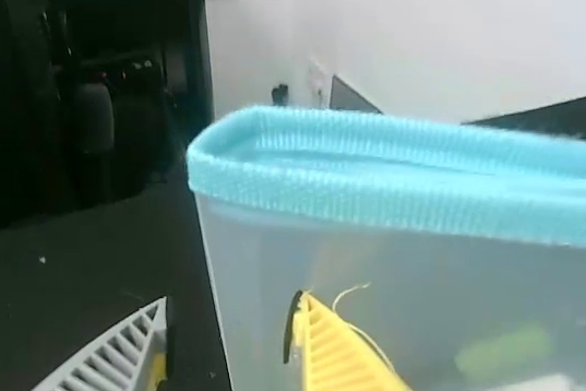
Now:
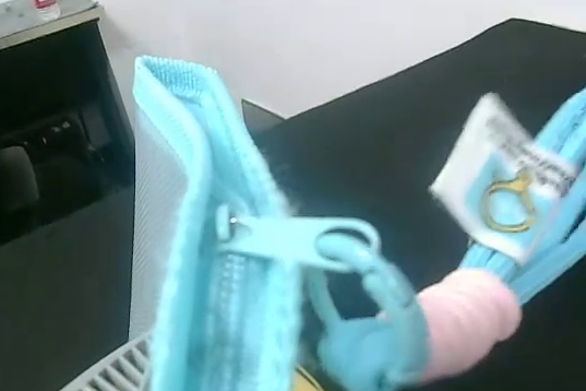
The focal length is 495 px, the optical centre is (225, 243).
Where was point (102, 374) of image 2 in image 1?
on the gripper
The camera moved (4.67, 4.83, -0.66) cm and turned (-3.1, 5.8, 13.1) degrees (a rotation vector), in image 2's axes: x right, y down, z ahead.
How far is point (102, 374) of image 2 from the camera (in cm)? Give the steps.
In image 1: it moves with the camera, so can't triangulate
Estimated depth ≈ 11.0 cm
